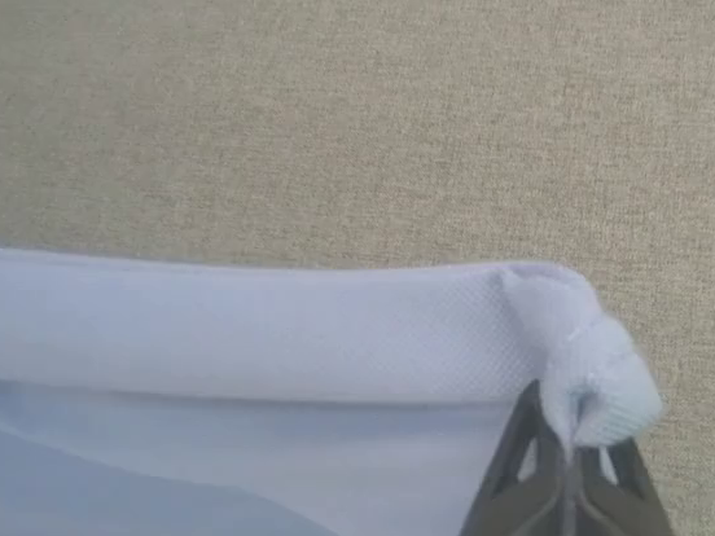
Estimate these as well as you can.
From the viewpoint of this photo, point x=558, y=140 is 8.5 inches away.
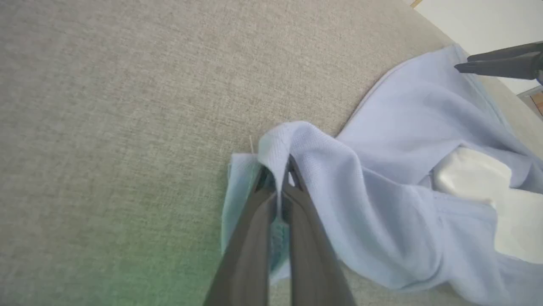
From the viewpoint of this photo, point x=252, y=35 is 5.3 inches away.
